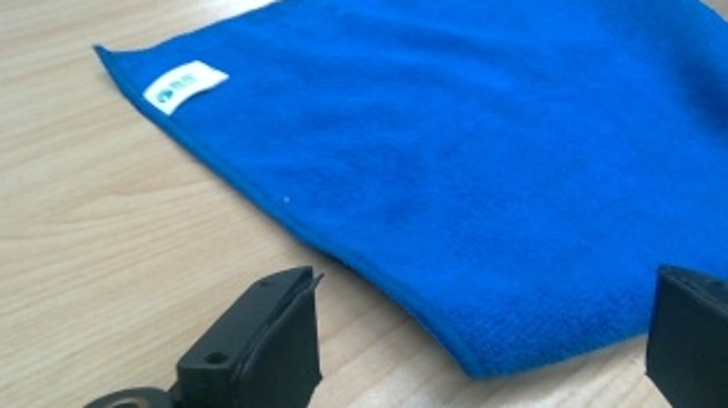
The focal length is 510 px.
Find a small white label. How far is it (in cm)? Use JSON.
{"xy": [190, 78], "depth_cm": 23.2}
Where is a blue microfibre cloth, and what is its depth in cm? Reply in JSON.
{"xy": [516, 145], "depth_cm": 21.3}
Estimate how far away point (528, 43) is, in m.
0.264
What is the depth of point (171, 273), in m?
0.169
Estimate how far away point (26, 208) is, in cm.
18.3
